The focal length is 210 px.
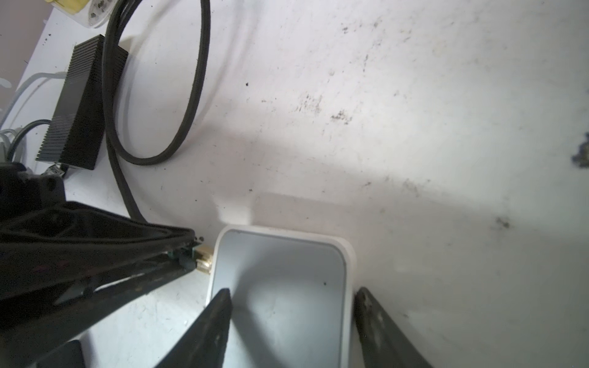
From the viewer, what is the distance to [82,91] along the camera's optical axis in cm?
21.9

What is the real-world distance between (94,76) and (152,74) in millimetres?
74

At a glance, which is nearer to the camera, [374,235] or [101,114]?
[374,235]

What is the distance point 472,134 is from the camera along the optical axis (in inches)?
3.60

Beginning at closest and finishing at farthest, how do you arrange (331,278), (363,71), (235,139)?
(331,278), (363,71), (235,139)

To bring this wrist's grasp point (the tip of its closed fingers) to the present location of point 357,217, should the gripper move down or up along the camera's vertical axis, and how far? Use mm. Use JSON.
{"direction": "up", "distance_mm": 33}

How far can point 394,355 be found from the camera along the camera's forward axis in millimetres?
60

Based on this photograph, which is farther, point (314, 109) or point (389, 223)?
point (314, 109)

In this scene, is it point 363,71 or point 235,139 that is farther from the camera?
point 235,139

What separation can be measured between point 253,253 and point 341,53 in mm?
119

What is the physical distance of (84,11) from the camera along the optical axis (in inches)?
11.49

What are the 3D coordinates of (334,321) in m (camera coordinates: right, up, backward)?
(0.015, -0.051, -0.080)

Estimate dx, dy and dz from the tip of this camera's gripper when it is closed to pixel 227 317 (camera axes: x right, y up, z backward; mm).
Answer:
(-28, -4, 6)

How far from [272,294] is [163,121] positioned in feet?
0.585

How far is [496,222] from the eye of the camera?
0.272 ft

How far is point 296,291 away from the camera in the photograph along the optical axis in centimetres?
8.7

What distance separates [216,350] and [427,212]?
0.336 feet

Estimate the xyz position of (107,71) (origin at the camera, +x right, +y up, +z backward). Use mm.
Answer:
(-204, 112, -225)

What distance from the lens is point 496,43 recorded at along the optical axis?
95 mm

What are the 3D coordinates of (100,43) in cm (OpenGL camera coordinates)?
(-21.8, 14.5, -23.2)

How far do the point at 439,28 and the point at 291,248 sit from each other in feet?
0.419

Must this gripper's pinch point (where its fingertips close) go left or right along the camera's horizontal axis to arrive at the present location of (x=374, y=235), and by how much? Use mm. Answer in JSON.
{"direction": "right", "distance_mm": 40}

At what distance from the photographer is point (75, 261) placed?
3.58 inches

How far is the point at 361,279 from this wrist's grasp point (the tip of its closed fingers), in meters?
0.034

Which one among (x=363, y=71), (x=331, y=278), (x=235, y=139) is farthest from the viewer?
(x=235, y=139)

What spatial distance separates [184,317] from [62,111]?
0.261 metres

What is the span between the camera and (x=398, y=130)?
104mm
